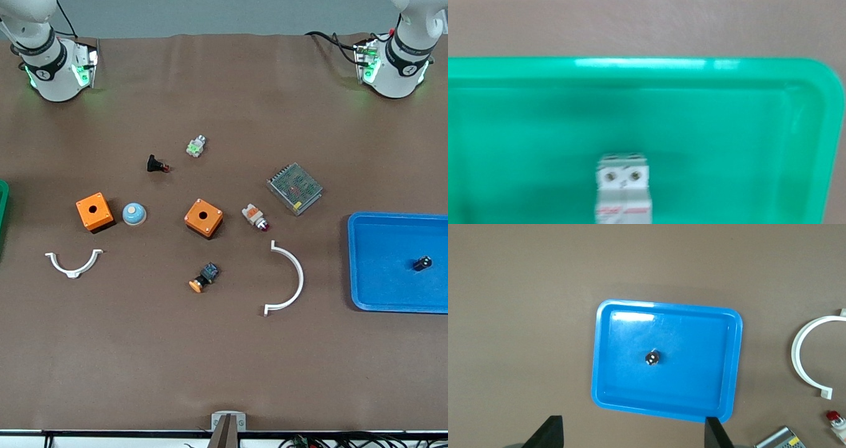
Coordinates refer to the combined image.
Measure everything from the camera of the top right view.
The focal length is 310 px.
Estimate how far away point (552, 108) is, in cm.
25.5
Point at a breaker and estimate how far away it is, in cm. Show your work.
Position in the image: (624, 211)
Edges: (595, 210), (651, 210)
Size in the image = 651 − 595 = 56 px
Actual size ≈ 3.8 cm
Depth = focal length × actual size / size in the image = 310 × 3.8 / 56 = 21.0 cm
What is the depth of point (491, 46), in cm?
24.4
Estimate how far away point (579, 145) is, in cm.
26.4
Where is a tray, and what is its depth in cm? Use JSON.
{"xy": [743, 154], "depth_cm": 26.3}
